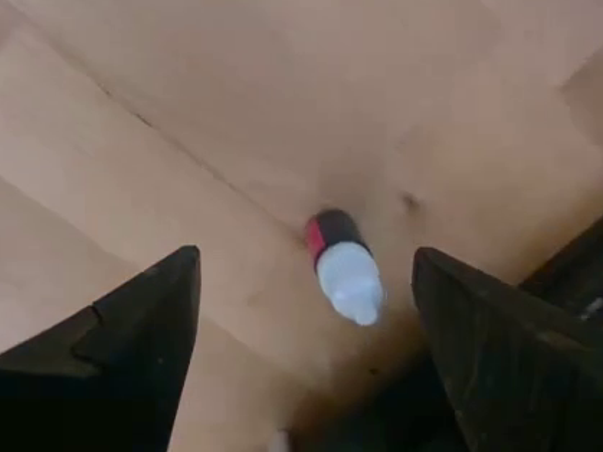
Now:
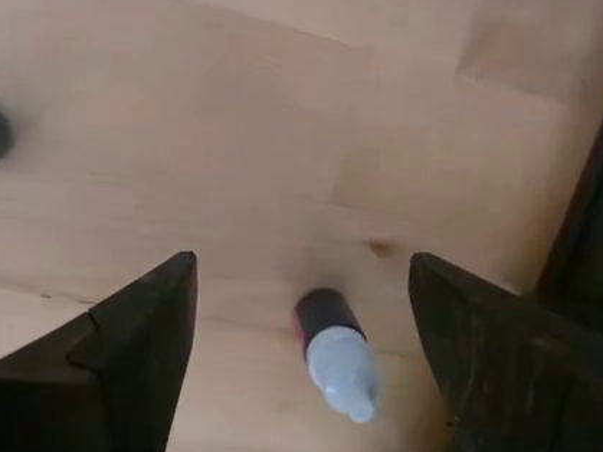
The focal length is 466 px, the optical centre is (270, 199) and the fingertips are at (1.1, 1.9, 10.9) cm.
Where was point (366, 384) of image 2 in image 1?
[371, 297]
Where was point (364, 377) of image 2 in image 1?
[372, 293]
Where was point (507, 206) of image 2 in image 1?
[524, 220]
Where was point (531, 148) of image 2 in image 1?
[569, 185]
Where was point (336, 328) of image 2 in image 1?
[354, 244]
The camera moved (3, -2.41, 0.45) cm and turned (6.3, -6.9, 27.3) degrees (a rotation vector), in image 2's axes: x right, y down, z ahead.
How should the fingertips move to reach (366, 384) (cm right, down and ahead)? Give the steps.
In image 1: (371, 297)
Lens distortion: small
With the camera's turn undone = (371, 297) rotated by (-6.3, 6.9, -27.3) degrees = (482, 280)
Disparity in x = 482 − 366 = 116 px
Pixels from centre = 482 − 270 = 212 px
Depth = (focal length × move right − pixels from centre × move ahead) ÷ disparity = (466 × 3 − 212 × 0.45) ÷ 116 = (1398 − 95.4) ÷ 116 = 1302.6 ÷ 116 = 11.2 cm
Right of the camera = (x − centre x) × depth ÷ focal length = (366 − 270) × 11.2 ÷ 466 = 2.3 cm
Down from the camera = (y − centre y) × depth ÷ focal length = (384 − 199) × 11.2 ÷ 466 = 4.4 cm
From the fingertips = (right, down, depth) − fingertips = (2.3, 4.4, 11.2) − (1.1, 1.9, 10.9) = (1.2, 2.5, 0.3) cm
Is that point where the fingertips would close? no
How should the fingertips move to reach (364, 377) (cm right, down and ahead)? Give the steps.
In image 1: (372, 293)
Lens distortion: small
With the camera's turn undone = (372, 293) rotated by (-6.3, 6.9, -27.3) degrees = (481, 275)
Disparity in x = 481 − 364 = 117 px
Pixels from centre = 481 − 270 = 211 px
Depth = (focal length × move right − pixels from centre × move ahead) ÷ disparity = (466 × 3 − 211 × 0.45) ÷ 117 = (1398 − 94.95) ÷ 117 = 1303.05 ÷ 117 = 11.1 cm
Right of the camera = (x − centre x) × depth ÷ focal length = (364 − 270) × 11.1 ÷ 466 = 2.2 cm
Down from the camera = (y − centre y) × depth ÷ focal length = (377 − 199) × 11.1 ÷ 466 = 4.2 cm
From the fingertips = (right, down, depth) − fingertips = (2.2, 4.2, 11.1) − (1.1, 1.9, 10.9) = (1.1, 2.3, 0.2) cm
Is that point where the fingertips would close? no
